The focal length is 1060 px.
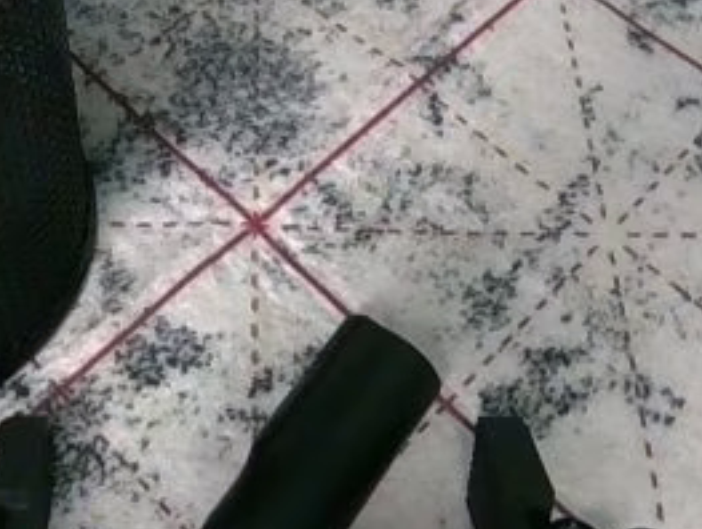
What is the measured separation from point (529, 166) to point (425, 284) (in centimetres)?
3.6

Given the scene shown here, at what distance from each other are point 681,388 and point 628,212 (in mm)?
37

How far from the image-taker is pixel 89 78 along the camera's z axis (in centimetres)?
22.1

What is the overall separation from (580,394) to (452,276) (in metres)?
0.031

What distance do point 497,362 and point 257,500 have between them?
56 mm

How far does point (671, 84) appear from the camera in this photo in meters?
0.238

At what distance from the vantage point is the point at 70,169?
177 mm

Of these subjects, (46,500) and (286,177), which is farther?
(286,177)

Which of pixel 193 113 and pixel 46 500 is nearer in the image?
pixel 46 500

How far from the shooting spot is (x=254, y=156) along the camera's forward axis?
0.710 feet

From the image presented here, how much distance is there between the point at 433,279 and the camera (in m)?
0.208

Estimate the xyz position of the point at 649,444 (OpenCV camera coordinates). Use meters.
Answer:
(0.052, 0.031, 0.199)

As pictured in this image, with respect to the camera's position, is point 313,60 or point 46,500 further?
point 313,60

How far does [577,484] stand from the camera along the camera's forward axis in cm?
19.4

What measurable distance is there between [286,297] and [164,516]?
0.152ft

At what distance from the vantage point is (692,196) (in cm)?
22.5

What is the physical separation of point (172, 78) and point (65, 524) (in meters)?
0.095

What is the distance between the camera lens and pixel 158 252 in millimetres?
203

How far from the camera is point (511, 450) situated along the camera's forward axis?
16.1 cm

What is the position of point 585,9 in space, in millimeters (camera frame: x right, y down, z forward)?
(54, -59, 246)

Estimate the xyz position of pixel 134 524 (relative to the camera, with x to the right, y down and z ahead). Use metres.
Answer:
(-0.036, 0.043, 0.180)
